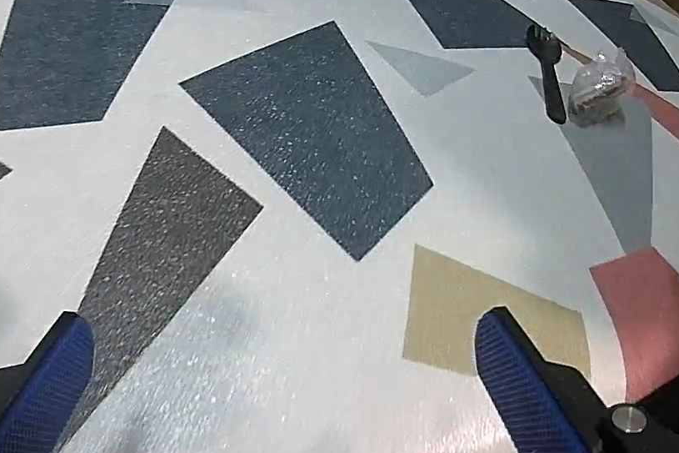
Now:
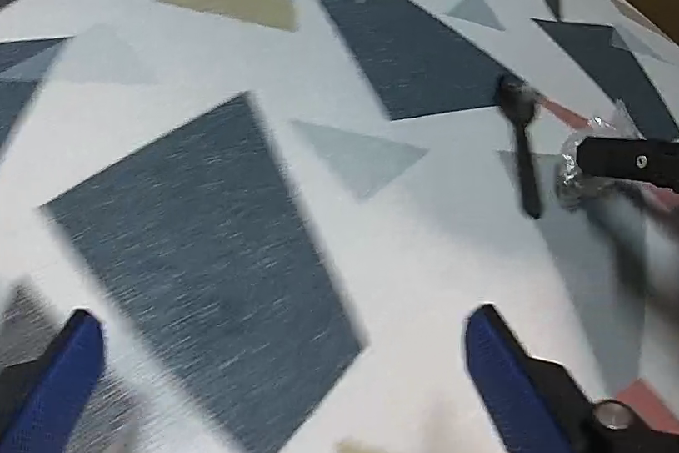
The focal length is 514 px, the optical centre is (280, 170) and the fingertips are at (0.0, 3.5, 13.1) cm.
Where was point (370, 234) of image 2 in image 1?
[432, 117]
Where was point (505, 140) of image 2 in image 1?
[535, 70]
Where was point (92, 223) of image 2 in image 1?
[218, 95]
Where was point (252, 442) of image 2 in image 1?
[348, 242]
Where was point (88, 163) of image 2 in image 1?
[211, 59]
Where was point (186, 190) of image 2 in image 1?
[290, 79]
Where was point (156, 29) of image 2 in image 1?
out of view
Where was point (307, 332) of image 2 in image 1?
[388, 172]
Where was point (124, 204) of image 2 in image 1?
[243, 85]
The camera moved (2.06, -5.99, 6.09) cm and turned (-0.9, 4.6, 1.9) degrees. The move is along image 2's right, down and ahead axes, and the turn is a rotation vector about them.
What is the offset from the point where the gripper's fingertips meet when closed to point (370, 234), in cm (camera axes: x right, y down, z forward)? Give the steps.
Same point in image 1: (432, 117)
Lens distortion: small
Corrected for the turn = (432, 117) rotated by (0.9, -4.6, -1.9) degrees = (386, 106)
Disparity in y = 106 - 234 = -128 px
Pixels from centre = 106 - 170 = -64 px
Depth = (focal length * move down - pixels from centre * move ahead) / disparity = (514 * (-5.99) - (-64) * 6.09) / (-128) = (-3078.86 - (-389.76)) / (-128) = -2689.1 / (-128) = 21.0 cm
Right of the camera = (x - centre x) * depth / focal length = (370 - 280) * 21.0 / 514 = 3.7 cm
Down from the camera = (y - centre y) * depth / focal length = (234 - 170) * 21.0 / 514 = 2.6 cm
Offset = (right, down, depth) - fingertips = (3.7, 2.6, 21.0) - (0.0, 3.5, 13.1) = (3.7, -0.9, 7.9) cm
Between the fingers? no
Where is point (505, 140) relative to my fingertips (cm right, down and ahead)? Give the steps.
Same point in image 1: (535, 70)
Lens distortion: too large to triangulate
Depth by eye: about 25.6 cm
Right of the camera: about 12.0 cm
Down from the camera: about -1.6 cm
Offset = (right, down, depth) - fingertips = (12.0, -1.6, 25.6) - (0.0, 3.5, 13.1) = (12.0, -5.1, 12.5) cm
Between the fingers? no
